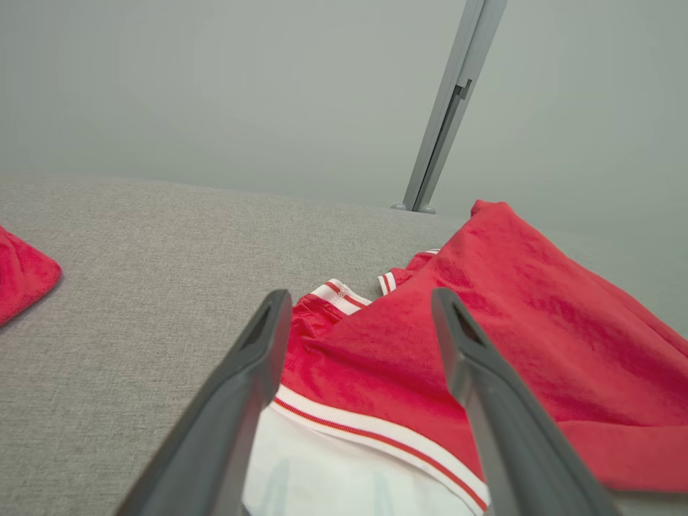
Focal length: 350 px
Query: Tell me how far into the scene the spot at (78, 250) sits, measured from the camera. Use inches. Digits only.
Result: 11.4
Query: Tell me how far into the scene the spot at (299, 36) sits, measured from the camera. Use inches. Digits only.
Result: 22.6
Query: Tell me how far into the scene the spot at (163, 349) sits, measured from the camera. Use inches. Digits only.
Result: 9.0
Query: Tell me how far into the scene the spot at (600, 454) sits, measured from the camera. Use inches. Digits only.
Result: 7.4
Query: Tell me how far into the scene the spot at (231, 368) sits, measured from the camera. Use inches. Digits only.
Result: 3.0
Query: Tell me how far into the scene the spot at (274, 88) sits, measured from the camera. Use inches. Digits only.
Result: 24.3
